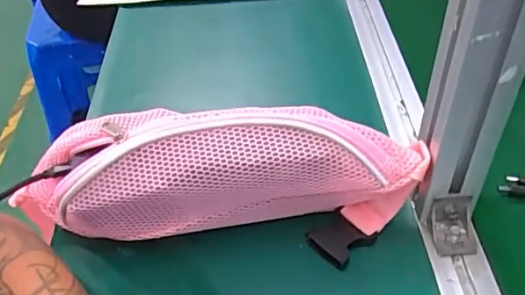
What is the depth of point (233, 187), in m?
0.369
